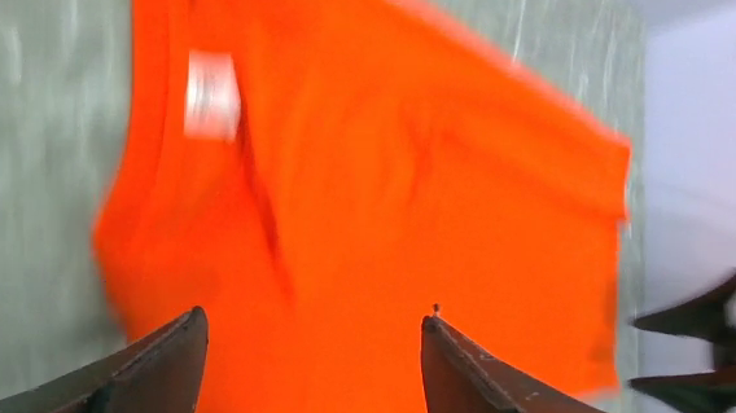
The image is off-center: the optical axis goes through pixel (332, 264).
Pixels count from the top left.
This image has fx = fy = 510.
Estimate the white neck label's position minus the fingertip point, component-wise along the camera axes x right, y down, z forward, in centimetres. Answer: [-5.7, -10.4, 11.2]
